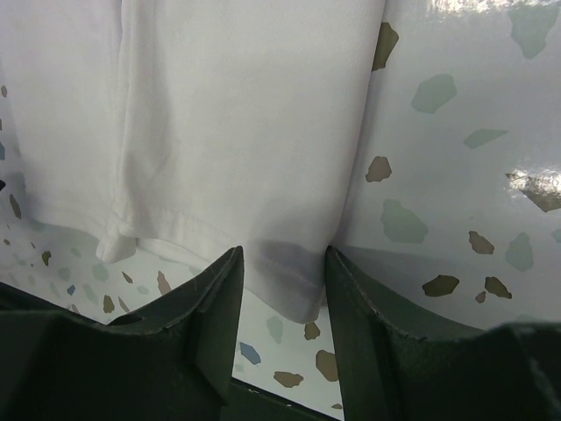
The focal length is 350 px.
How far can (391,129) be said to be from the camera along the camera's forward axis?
0.122 meters

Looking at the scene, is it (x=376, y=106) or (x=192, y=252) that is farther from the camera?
(x=192, y=252)

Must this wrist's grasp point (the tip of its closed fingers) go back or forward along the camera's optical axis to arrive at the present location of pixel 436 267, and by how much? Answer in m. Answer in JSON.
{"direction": "back", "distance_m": 0.018}

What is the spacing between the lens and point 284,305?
0.165 m

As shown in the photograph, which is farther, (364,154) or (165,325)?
(364,154)

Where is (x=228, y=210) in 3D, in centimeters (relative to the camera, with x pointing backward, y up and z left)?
(-16.5, 0.3, 2.8)

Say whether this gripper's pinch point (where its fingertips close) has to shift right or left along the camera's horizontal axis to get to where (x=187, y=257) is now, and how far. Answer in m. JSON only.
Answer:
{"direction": "left", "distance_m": 0.054}

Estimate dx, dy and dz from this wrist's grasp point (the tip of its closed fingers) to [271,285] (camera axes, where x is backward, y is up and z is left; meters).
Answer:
(-0.015, -0.015, 0.006)

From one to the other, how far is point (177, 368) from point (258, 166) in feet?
0.332

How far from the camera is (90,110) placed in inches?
7.46

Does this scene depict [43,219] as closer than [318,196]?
No

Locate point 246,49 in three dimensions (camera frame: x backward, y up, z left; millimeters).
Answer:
(-135, 65, 16)

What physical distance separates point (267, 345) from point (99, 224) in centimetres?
13.1

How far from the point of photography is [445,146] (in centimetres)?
11.6

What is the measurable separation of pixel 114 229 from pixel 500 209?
0.182 m

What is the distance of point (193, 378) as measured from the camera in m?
0.072

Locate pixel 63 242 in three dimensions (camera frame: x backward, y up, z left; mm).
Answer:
(-258, -20, 169)

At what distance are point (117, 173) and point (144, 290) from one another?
0.297 ft

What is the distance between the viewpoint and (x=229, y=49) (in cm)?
13.8

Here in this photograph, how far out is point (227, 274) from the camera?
11.1 cm

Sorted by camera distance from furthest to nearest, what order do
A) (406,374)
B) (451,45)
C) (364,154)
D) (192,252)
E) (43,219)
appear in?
(43,219) > (192,252) > (364,154) > (451,45) > (406,374)

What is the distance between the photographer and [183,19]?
14.4cm

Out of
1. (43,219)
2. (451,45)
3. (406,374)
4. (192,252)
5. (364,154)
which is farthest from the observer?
(43,219)

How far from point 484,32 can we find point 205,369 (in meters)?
0.121

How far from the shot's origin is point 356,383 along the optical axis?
0.088 m

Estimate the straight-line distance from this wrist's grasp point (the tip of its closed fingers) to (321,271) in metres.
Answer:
0.019

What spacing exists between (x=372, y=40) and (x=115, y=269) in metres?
0.214
